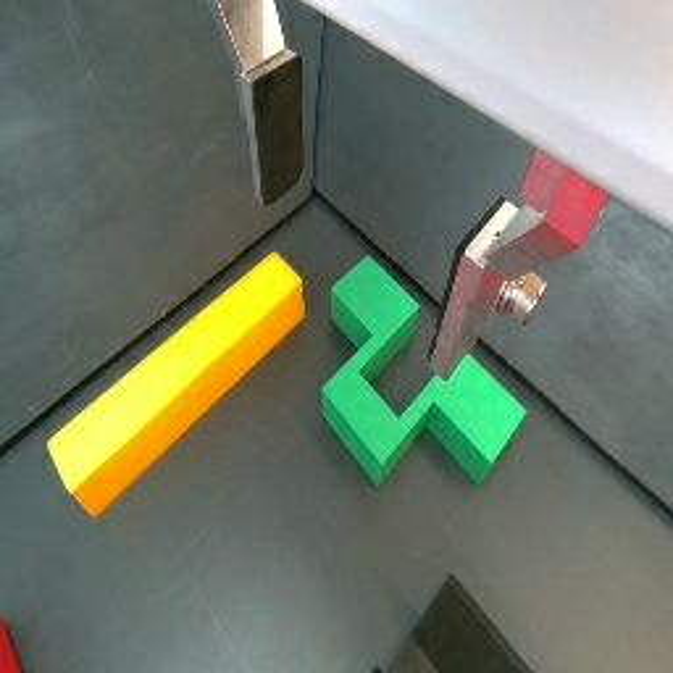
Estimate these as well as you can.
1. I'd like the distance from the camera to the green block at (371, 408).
Looks like 29.4 cm.
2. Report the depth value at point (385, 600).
Close to 26.4 cm.
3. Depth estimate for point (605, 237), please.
26.3 cm, roughly.
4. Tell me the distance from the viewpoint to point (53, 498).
It's roughly 29.3 cm from the lens.
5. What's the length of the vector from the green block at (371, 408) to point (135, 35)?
~29.2 cm
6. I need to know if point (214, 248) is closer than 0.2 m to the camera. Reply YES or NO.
NO.
